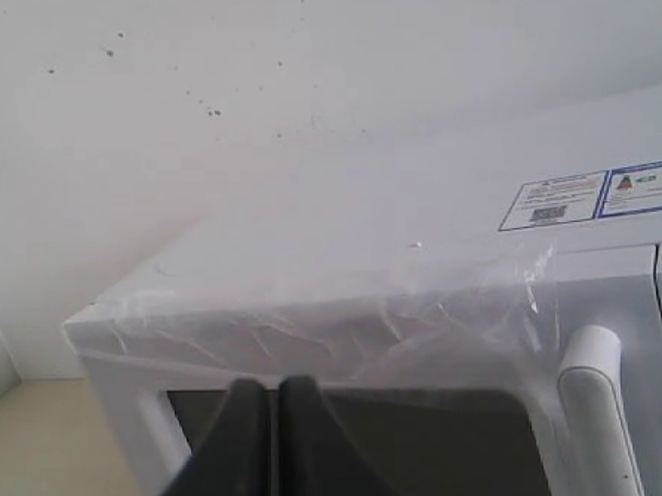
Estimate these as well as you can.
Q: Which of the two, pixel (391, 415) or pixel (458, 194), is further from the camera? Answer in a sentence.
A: Pixel (458, 194) is further away.
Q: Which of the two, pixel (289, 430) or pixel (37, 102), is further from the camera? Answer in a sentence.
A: Pixel (37, 102) is further away.
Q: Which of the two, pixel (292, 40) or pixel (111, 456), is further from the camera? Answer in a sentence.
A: Pixel (111, 456) is further away.
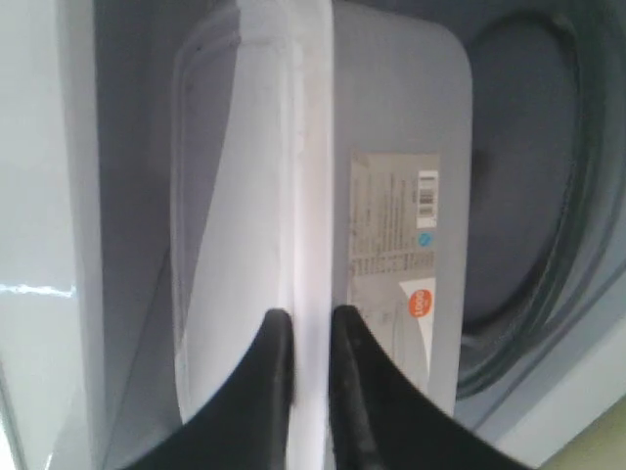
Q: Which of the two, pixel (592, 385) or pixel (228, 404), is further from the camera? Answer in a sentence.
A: Pixel (592, 385) is further away.
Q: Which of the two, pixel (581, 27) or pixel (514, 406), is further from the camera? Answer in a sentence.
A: Pixel (514, 406) is further away.
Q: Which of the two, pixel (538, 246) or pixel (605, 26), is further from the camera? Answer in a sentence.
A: Pixel (538, 246) is further away.
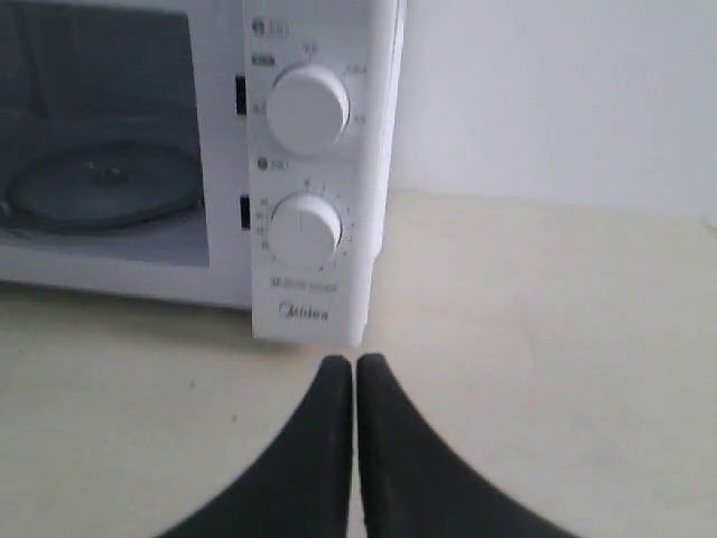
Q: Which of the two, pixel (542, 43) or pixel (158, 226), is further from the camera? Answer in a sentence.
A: Pixel (542, 43) is further away.
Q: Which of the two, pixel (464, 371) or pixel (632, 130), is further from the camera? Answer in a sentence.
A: Pixel (632, 130) is further away.
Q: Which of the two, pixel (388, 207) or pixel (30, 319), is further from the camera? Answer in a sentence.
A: Pixel (388, 207) is further away.
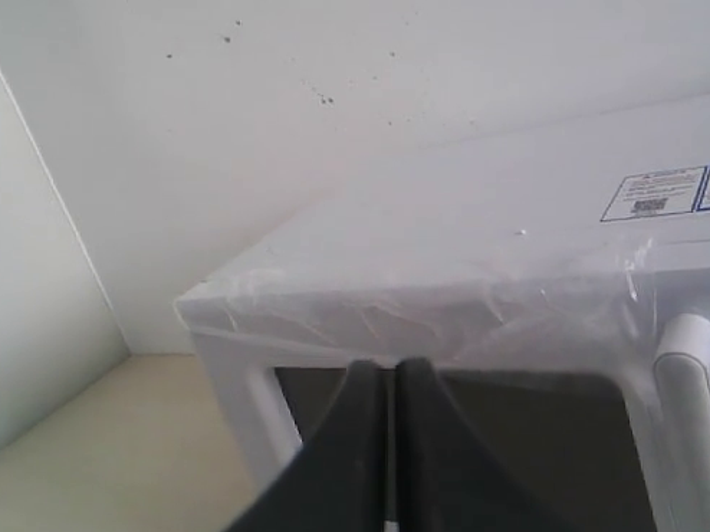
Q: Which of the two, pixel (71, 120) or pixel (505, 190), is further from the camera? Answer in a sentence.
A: Pixel (71, 120) is further away.
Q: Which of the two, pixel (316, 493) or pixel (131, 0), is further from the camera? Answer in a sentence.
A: Pixel (131, 0) is further away.
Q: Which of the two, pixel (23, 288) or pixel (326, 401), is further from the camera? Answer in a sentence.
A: Pixel (23, 288) is further away.
